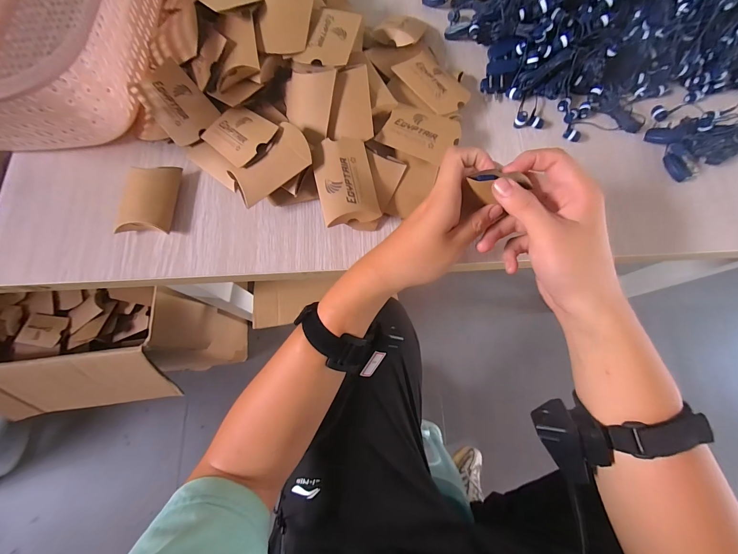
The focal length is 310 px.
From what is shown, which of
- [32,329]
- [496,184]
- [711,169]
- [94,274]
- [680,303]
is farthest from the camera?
[680,303]

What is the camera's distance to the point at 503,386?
993mm

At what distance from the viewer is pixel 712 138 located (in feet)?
1.111

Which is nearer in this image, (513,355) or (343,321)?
(343,321)

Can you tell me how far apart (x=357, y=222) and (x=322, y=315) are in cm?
10.5

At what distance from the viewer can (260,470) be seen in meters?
0.286

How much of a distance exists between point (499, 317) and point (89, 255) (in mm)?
992

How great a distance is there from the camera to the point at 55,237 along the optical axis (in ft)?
1.061

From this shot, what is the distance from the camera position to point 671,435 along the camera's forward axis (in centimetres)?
23.1

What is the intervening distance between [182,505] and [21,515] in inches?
49.09

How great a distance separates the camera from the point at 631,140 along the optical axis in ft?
1.180

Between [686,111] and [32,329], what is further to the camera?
[32,329]

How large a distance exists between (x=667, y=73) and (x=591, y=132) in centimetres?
10.9

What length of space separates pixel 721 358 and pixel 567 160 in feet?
3.970

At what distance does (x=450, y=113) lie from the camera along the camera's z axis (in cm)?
34.4

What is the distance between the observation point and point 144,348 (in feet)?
1.799

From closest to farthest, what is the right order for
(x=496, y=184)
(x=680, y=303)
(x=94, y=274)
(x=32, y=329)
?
(x=496, y=184)
(x=94, y=274)
(x=32, y=329)
(x=680, y=303)

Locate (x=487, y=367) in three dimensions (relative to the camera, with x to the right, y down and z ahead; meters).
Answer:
(0.381, 0.294, 1.005)

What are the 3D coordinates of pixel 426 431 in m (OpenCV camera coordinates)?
(0.156, 0.416, 0.838)

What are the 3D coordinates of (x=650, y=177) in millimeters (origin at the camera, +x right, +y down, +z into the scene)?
(312, -110, 345)

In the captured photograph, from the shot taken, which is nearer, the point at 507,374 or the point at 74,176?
the point at 74,176

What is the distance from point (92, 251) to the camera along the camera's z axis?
32.2 cm

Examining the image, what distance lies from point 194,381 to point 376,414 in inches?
34.14
